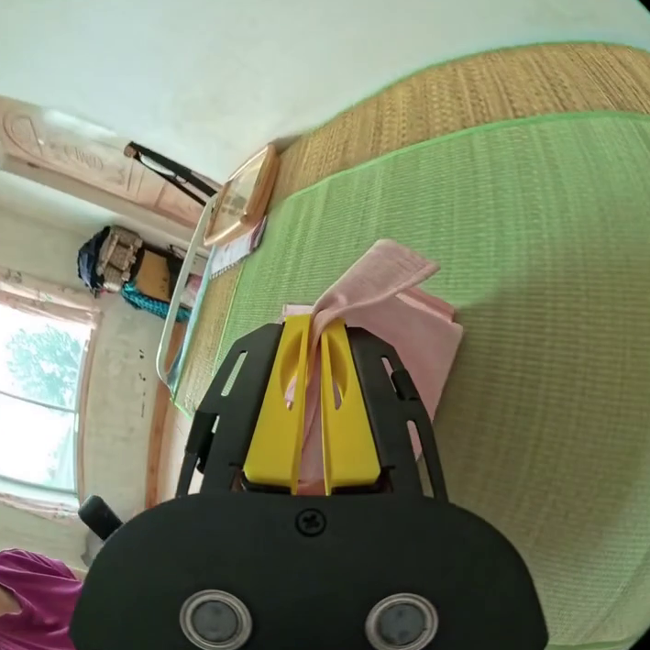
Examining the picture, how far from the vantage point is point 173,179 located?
127.8 cm

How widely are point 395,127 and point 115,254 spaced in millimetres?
2748

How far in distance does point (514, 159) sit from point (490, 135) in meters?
0.089

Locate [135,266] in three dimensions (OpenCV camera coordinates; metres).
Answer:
(-2.068, -0.646, 2.306)

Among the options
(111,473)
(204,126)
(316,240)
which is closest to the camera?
(316,240)

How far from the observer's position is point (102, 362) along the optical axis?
269.6 centimetres

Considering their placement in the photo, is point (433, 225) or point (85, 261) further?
point (85, 261)

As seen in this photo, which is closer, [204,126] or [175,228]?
[204,126]

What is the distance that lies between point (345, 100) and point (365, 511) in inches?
42.40

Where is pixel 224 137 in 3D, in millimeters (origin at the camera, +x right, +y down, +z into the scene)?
(-462, -883, 960)

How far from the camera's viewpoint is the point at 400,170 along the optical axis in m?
0.528

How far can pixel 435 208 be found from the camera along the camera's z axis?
44.9 cm

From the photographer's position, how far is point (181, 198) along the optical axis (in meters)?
1.738

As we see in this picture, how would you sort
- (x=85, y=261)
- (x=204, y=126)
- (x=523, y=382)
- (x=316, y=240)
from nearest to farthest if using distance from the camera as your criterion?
1. (x=523, y=382)
2. (x=316, y=240)
3. (x=204, y=126)
4. (x=85, y=261)

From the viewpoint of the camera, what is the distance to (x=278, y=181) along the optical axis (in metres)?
0.946

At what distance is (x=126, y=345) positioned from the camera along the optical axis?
293.8 centimetres

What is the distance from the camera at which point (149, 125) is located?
33.54 inches

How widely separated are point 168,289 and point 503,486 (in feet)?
10.705

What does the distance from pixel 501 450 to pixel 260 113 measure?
1.259m

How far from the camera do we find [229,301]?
974 millimetres

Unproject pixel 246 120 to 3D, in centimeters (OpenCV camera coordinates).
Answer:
(-32.5, -87.1, 86.0)

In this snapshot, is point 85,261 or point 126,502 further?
point 126,502

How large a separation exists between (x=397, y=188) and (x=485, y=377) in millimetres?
436
